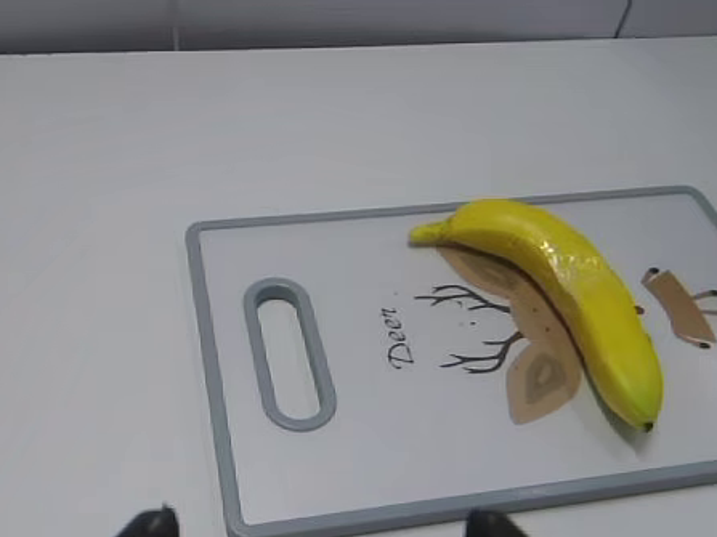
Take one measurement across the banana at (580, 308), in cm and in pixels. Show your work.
True span ~ 16.3 cm
Endpoints: (459, 208), (662, 376)
Span in the image = sqrt((662 - 459)**2 + (376 - 208)**2) = 264 px
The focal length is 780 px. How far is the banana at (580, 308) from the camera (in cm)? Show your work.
Depth = focal length * true span / span in the image = 780 * 16.3 / 264 = 48.2 cm
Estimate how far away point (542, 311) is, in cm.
48.0
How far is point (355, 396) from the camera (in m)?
0.43
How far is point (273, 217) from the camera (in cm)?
52.1
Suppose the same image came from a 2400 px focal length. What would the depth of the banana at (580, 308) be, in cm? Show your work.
Depth = focal length * true span / span in the image = 2400 * 16.3 / 264 = 148.2 cm
